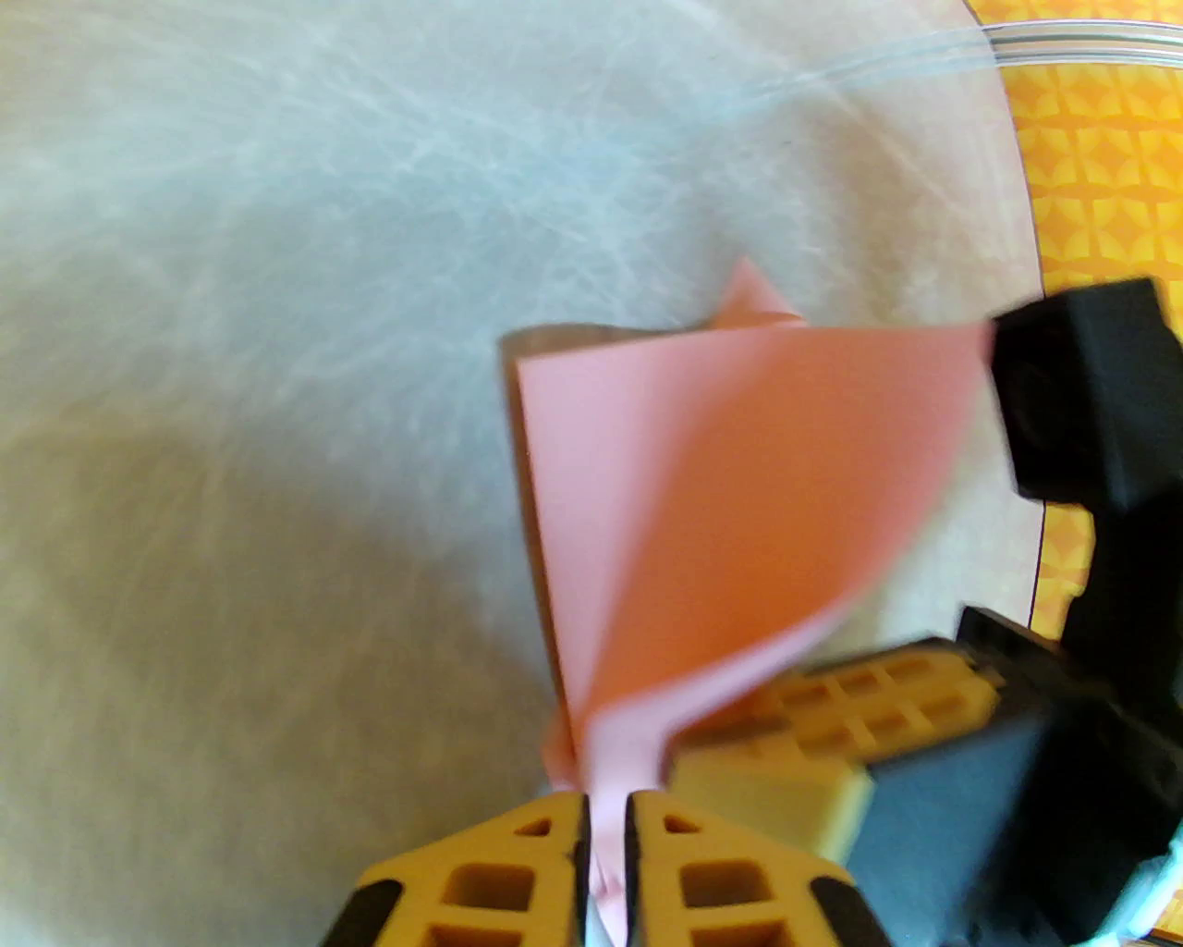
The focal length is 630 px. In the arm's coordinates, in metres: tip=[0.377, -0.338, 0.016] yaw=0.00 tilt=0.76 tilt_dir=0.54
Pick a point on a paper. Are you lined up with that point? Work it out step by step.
Paper: at (728, 485)
Spot straight below the gripper: (544, 776)
Offset right in the image ≈ 0.038 m
Offset up in the image ≈ 0.046 m
Image right, in the arm's axes = (cos(yaw), sin(yaw)) = (cos(0.00), sin(0.00)) = (1.000, 0.000)
Image up, in the arm's axes = (-sin(yaw), cos(yaw)) = (0.000, 1.000)
Move = offset right × image right + offset up × image up = 0.038 × (1.000, 0.000) + 0.046 × (0.000, 1.000) = (0.038, 0.046) m
New position = tip + move = (0.377, -0.338) + (0.038, 0.046) = (0.415, -0.292) m
Length of the move = √(0.038² + 0.046²) = 0.060 m
Lined up (within 0.02 m)? 0.060 ≥ 0.02, so no
